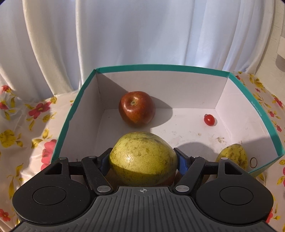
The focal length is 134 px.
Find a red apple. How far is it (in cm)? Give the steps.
Pixel: (137, 109)
Endpoints: (119, 111), (155, 106)
Size in the image = sqrt((155 - 119)^2 + (111 - 106)^2) = 36 px
Physical size ≈ 6.8 cm
Depth = focal length * physical size / size in the image = 134 * 6.8 / 36 = 25.3 cm
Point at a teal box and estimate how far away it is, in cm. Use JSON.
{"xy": [160, 68], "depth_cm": 23.7}
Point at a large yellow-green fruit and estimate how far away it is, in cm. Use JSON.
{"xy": [142, 157], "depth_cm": 9.5}
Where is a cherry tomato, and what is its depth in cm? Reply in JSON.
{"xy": [209, 120], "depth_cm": 26.4}
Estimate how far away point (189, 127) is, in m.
0.269
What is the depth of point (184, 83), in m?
0.258
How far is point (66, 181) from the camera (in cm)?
6.1
